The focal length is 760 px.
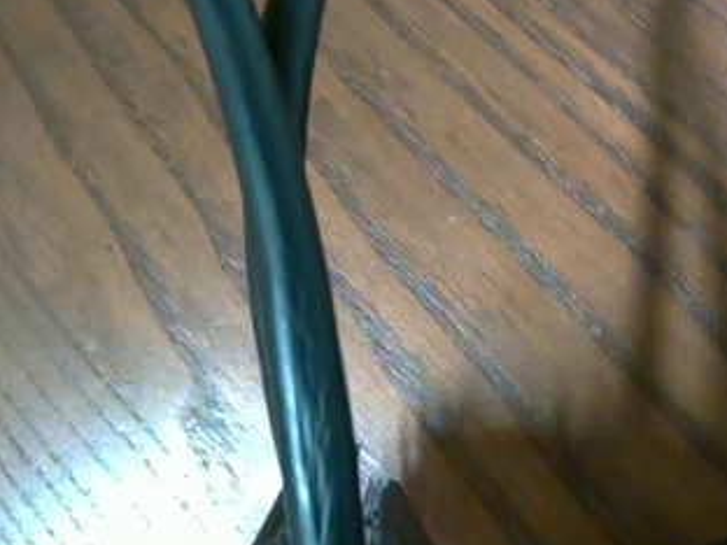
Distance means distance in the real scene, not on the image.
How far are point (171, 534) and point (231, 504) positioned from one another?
12mm

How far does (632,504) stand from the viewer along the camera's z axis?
10.9 cm

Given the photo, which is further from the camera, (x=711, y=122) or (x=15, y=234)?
(x=15, y=234)

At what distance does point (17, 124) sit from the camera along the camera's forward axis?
14.3cm

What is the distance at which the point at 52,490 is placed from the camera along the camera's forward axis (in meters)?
0.130

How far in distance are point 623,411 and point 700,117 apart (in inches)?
1.78

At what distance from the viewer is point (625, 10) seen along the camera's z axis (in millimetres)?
120

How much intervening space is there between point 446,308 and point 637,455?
0.114 ft

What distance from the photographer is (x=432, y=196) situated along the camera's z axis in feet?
0.402

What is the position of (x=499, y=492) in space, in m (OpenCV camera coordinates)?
(0.020, 0.033, 0.113)

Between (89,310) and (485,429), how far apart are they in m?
0.072

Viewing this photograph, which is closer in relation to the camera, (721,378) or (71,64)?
(721,378)

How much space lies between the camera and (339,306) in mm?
123

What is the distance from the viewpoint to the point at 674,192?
114mm

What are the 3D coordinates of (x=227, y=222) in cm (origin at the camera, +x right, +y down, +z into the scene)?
(-2.4, -0.9, 13.0)

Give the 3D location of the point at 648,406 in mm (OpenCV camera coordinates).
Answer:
(41, 19, 111)

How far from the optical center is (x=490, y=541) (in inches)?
4.44

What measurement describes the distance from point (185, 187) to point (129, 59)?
0.028 metres

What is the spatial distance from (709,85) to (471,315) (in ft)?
0.162

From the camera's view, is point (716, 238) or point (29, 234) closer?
point (716, 238)

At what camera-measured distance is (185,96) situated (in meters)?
0.135
